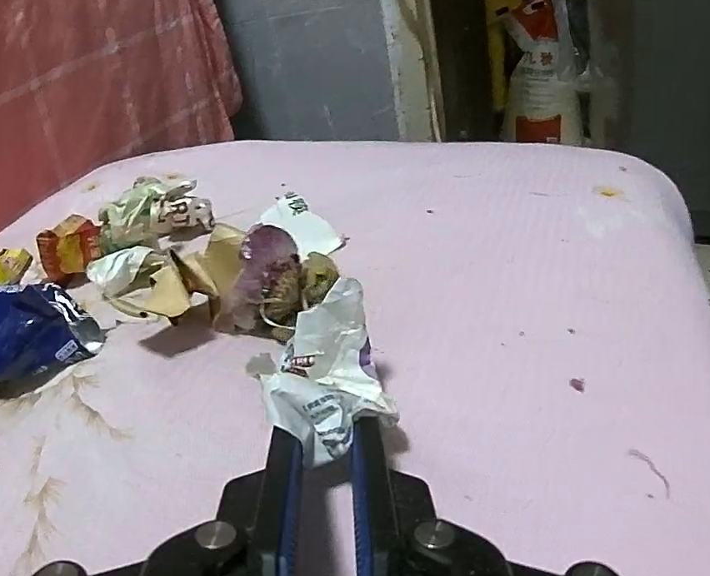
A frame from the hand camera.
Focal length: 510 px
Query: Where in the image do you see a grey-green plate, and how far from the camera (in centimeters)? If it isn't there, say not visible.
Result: not visible
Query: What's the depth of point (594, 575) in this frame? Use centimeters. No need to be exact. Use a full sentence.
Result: The image puts point (594, 575) at a depth of 6 cm.
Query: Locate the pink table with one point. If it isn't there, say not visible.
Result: (540, 321)
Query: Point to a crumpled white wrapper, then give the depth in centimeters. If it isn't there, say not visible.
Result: (332, 363), 14 cm
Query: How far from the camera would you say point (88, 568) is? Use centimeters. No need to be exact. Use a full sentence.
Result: Point (88, 568) appears at a camera distance of 11 cm.
